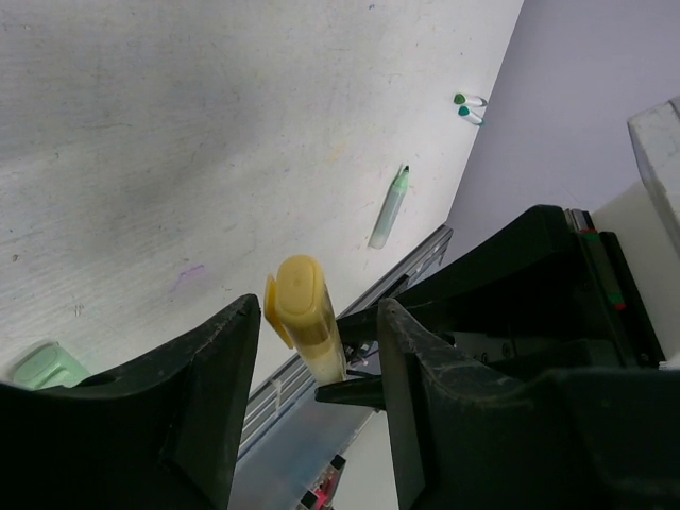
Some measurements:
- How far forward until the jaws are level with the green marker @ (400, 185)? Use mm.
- about 283 millimetres
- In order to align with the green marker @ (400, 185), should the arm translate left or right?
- right
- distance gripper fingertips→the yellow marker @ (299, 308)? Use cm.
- about 2.5 centimetres
